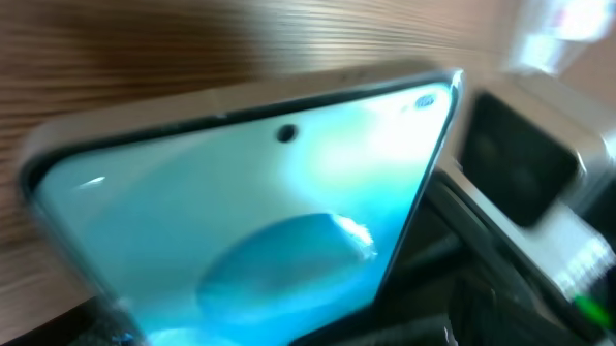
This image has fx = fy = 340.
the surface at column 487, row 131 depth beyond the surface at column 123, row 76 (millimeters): 25
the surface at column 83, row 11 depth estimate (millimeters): 77
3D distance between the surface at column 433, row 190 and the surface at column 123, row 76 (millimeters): 129
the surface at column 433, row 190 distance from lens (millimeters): 153
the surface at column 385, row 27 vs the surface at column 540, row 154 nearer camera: surface at column 540, row 154
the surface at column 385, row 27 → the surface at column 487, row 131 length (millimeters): 84
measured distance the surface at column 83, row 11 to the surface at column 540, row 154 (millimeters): 128
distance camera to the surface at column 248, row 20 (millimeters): 110
